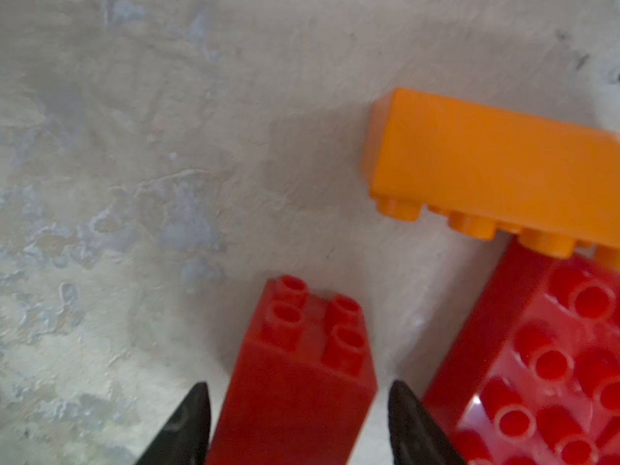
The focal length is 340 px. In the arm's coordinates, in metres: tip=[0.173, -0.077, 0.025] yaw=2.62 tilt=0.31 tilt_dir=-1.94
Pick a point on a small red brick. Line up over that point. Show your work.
Small red brick: at (292, 413)
Spot straight below the gripper: (300, 395)
Offset right in the picture ≈ -0.001 m
Offset up in the picture ≈ 0.009 m, ignoring height (the point only appears below the landing spot because of the viewpoint)
Picture right, in the arm's axes = (cos(yaw), sin(yaw)) = (cos(2.62), sin(2.62)) = (-0.867, 0.498)
Picture up, in the arm's axes = (-sin(yaw), cos(yaw)) = (-0.498, -0.867)
Move = offset right × picture right + offset up × picture up = -0.001 × (-0.867, 0.498) + 0.009 × (-0.498, -0.867) = (-0.004, -0.008) m
Goal = tip + move = (0.173, -0.077) + (-0.004, -0.008) = (0.169, -0.085) m
Distance to move = √((-0.004)² + (-0.008)²) = 0.009 m
Lined up before the move (within 0.02 m)? 0.009 < 0.02, so yes
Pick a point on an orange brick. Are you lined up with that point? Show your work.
Orange brick: at (552, 177)
Spot straight below the gripper: (300, 395)
Offset right in the picture ≈ 0.049 m
Offset up in the picture ≈ 0.059 m
Picture right, in the arm's axes = (cos(yaw), sin(yaw)) = (cos(2.62), sin(2.62)) = (-0.867, 0.498)
Picture up, in the arm's axes = (-sin(yaw), cos(yaw)) = (-0.498, -0.867)
Move = offset right × picture right + offset up × picture up = 0.049 × (-0.867, 0.498) + 0.059 × (-0.498, -0.867) = (-0.072, -0.027) m
Goal = tip + move = (0.173, -0.077) + (-0.072, -0.027) = (0.101, -0.104) m
Distance to move = √((-0.072)² + (-0.027)²) = 0.077 m
Lined up (within 0.02 m)? 0.077 ≥ 0.02, so no
